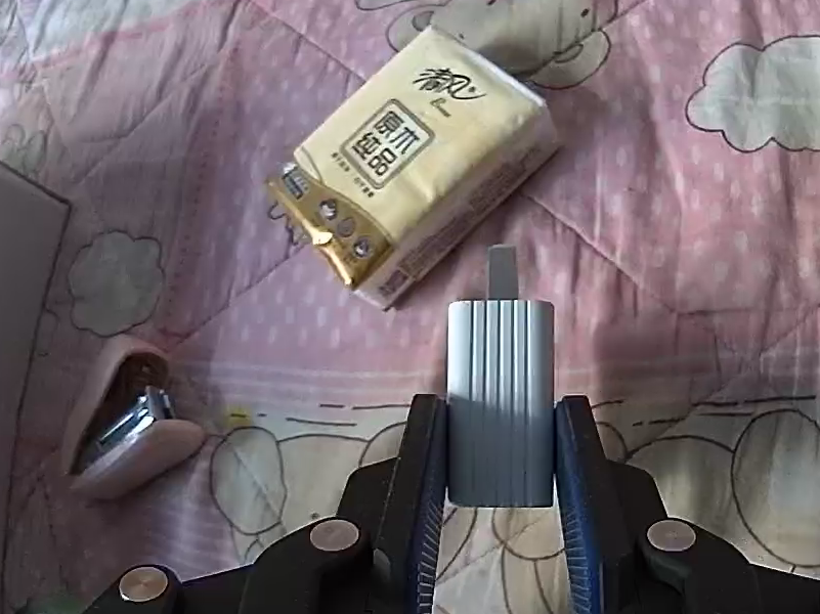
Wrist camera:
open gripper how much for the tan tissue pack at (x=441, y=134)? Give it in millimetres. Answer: 73
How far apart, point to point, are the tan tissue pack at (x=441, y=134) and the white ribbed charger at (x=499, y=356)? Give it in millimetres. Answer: 75
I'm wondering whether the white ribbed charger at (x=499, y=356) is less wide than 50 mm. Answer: Yes
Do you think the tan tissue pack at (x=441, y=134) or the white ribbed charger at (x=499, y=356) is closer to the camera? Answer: white ribbed charger
